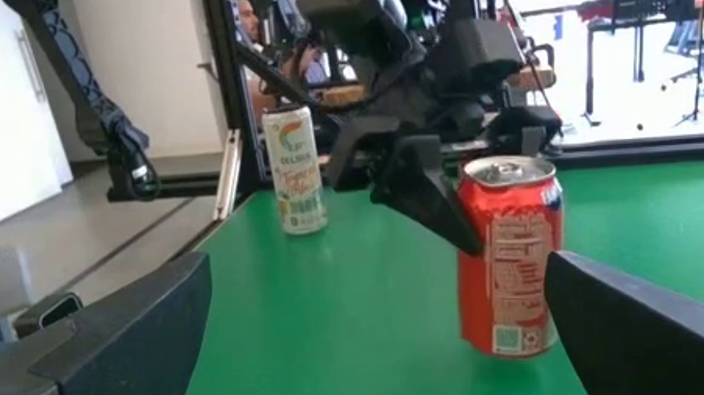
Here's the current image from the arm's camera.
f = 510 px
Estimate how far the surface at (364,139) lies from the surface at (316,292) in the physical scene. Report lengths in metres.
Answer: 0.203
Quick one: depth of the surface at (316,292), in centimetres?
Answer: 47.3
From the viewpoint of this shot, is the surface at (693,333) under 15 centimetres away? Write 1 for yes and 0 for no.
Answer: 1
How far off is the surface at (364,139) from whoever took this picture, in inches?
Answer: 12.5
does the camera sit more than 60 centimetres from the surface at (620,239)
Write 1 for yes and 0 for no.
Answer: 0
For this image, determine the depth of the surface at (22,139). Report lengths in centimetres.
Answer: 352.2
